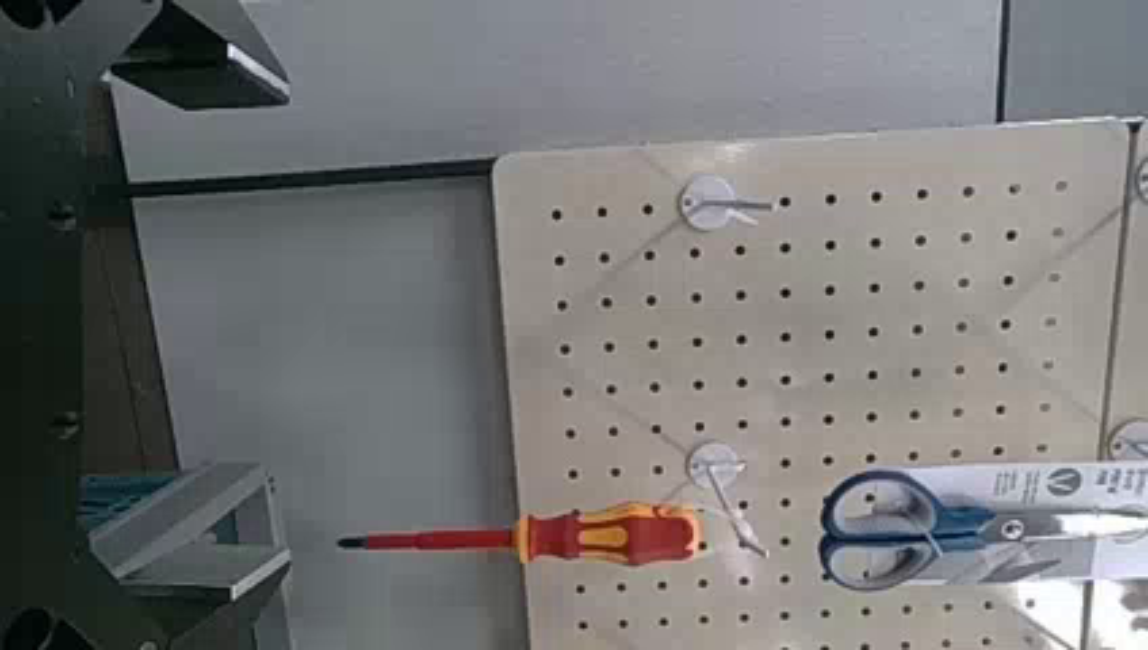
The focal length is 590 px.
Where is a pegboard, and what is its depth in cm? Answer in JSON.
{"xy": [867, 331], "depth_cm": 38.2}
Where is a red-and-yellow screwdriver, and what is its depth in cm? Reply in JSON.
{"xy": [634, 534], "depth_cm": 30.9}
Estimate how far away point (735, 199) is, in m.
0.37
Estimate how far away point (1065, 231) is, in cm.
37.0
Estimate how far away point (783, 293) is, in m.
0.38
